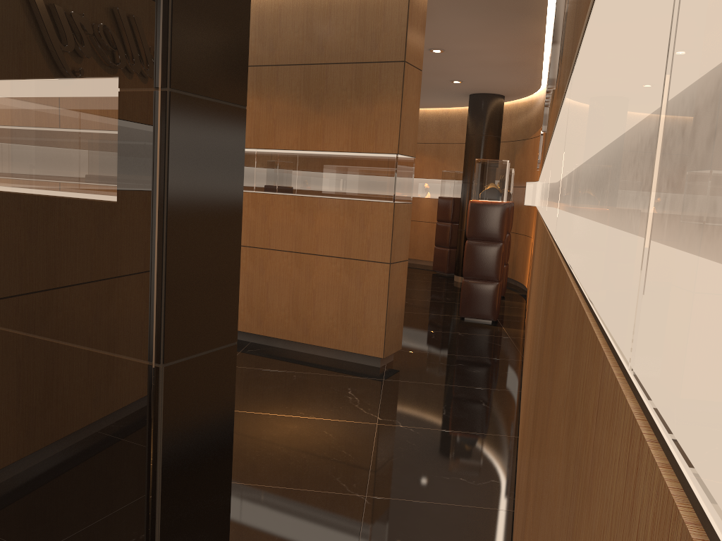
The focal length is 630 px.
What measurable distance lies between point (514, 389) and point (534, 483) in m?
4.05

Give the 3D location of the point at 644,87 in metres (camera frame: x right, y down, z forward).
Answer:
(0.18, -0.12, 0.40)

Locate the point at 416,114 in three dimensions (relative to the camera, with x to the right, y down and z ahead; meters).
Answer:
(0.48, -1.36, 5.44)

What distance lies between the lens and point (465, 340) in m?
6.74

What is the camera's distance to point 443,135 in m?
13.0

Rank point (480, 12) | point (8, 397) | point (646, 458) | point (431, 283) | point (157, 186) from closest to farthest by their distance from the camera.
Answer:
1. point (646, 458)
2. point (8, 397)
3. point (157, 186)
4. point (480, 12)
5. point (431, 283)

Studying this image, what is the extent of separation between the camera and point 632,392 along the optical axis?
13.3 inches

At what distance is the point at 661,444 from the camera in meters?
0.26

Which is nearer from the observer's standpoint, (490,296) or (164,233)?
(164,233)

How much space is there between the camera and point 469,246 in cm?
770

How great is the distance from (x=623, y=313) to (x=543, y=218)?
9.78 feet

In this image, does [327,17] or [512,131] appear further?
[512,131]

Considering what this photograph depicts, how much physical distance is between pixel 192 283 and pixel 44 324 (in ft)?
2.00

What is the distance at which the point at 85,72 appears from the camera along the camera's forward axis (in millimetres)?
1605

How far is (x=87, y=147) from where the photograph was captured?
1.64m

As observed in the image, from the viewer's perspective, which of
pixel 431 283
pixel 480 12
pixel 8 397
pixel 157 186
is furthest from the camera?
pixel 431 283

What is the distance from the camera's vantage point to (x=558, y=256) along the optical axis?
3.92 feet

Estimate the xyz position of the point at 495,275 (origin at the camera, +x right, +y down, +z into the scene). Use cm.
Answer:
(164, 6, 765)

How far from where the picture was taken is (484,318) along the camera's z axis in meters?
7.75

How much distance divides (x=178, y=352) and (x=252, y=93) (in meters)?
4.15

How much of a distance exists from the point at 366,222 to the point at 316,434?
207cm

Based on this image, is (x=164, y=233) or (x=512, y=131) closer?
(x=164, y=233)

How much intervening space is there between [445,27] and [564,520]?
674 centimetres
